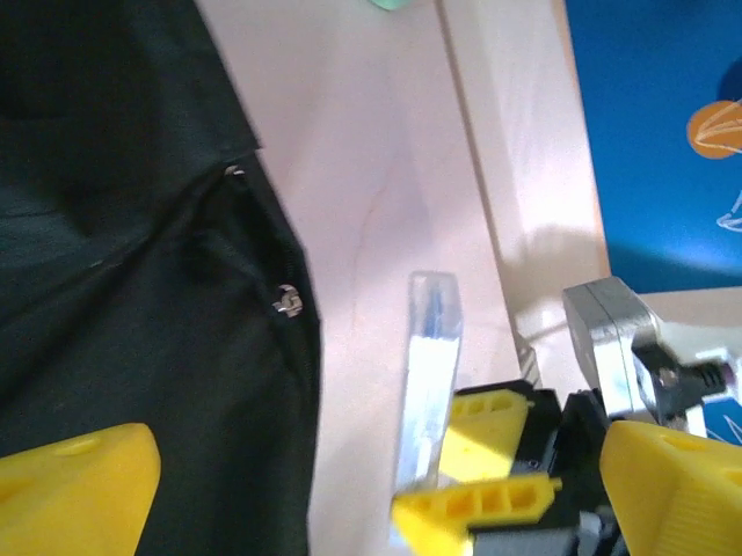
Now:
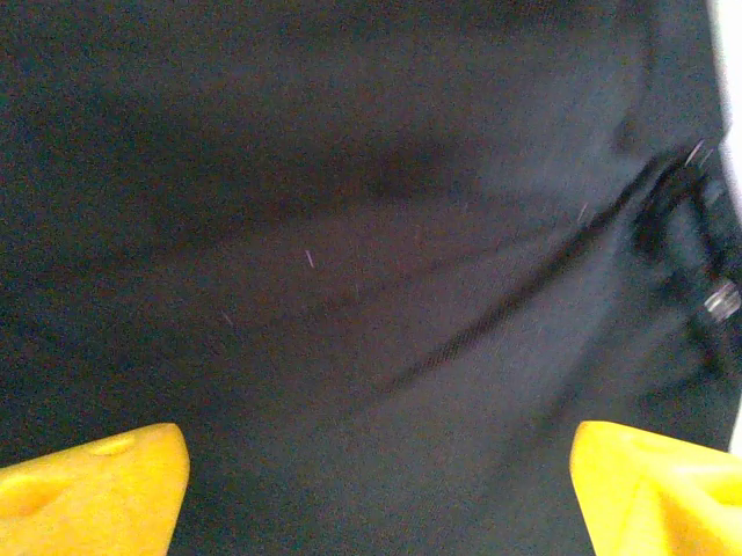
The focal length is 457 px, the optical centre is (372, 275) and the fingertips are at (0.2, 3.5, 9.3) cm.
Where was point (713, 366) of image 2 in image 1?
[293, 360]
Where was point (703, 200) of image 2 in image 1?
[251, 216]
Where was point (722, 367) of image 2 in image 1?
[299, 359]
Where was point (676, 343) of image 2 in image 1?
[259, 348]
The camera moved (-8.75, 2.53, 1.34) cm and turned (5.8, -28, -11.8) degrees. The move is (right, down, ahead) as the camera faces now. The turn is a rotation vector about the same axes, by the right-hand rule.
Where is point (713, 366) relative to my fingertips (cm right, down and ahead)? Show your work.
In image 1: (293, 360)
Lens distortion: small
Corrected for the turn = (293, 360) rotated by (-5.8, 28, 11.8) degrees = (499, 418)
Parallax in x = 499 - 713 = -214 px
Pixels from centre = 499 - 372 = 127 px
Depth = (focal length * move right - pixels from centre * move ahead) / parallax = (457 * (-8.75) - 127 * 1.34) / (-214) = (-3998.75 - 170.18) / (-214) = -4168.93 / (-214) = 19.5 cm
Right of the camera ~ 14.8 cm
Down from the camera ~ 4.0 cm
From the fingertips = (right, down, depth) - fingertips = (14.8, 4.0, 19.5) - (0.2, 3.5, 9.3) = (14.6, 0.5, 10.2) cm
Would the fingertips close on that exact spot? no
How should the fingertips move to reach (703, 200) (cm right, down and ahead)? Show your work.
In image 1: (251, 216)
Lens distortion: small
Corrected for the turn = (251, 216) rotated by (-5.8, 28, 11.8) degrees = (487, 263)
Parallax in x = 487 - 703 = -216 px
Pixels from centre = 487 - 372 = 115 px
Depth = (focal length * move right - pixels from centre * move ahead) / parallax = (457 * (-8.75) - 115 * 1.34) / (-216) = (-3998.75 - 154.1) / (-216) = -4152.85 / (-216) = 19.2 cm
Right of the camera ~ 14.1 cm
Down from the camera ~ -3.2 cm
From the fingertips = (right, down, depth) - fingertips = (14.1, -3.2, 19.2) - (0.2, 3.5, 9.3) = (13.9, -6.7, 9.9) cm
Would the fingertips close on that exact spot? no
